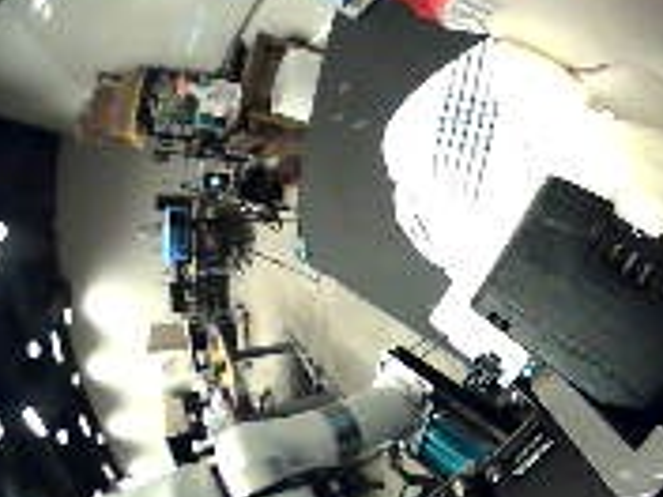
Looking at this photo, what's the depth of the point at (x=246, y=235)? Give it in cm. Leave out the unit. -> 454.1
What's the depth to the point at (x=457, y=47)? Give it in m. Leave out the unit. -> 0.310
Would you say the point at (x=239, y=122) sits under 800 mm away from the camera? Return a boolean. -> False
